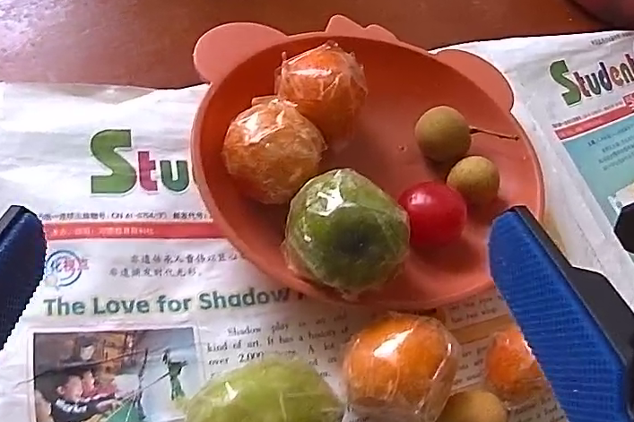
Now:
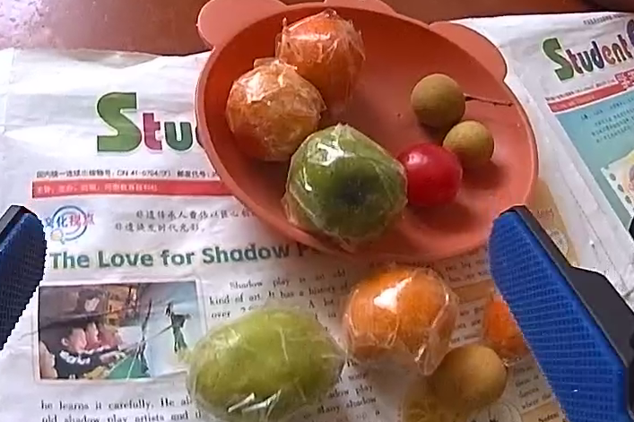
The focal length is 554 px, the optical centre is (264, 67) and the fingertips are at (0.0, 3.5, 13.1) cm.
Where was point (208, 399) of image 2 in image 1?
out of view
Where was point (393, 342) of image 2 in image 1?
[393, 395]
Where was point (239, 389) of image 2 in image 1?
out of view
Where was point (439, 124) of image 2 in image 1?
[444, 159]
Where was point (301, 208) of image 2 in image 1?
[300, 258]
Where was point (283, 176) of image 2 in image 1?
[282, 221]
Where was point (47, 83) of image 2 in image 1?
[38, 120]
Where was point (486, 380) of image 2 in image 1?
out of view
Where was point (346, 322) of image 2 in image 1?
[346, 370]
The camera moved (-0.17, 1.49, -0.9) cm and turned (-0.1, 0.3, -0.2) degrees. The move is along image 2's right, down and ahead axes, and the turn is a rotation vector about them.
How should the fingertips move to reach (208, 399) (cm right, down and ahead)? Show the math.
In image 1: out of view, so can't triangulate
Estimated depth ≈ 13.8 cm
Right of the camera ≈ -1.6 cm
Down from the camera ≈ 9.6 cm
From the fingertips = (right, down, depth) - fingertips = (-1.6, 9.6, 13.8) - (0.0, 3.5, 13.1) = (-1.6, 6.1, 0.7) cm
Between the fingers? no
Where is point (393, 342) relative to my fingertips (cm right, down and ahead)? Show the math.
In image 1: (393, 395)
Lens distortion: too large to triangulate
Estimated depth ≈ 15.7 cm
Right of the camera ≈ 4.1 cm
Down from the camera ≈ 8.8 cm
From the fingertips = (right, down, depth) - fingertips = (4.1, 8.8, 15.7) - (0.0, 3.5, 13.1) = (4.1, 5.3, 2.6) cm
Between the fingers? no
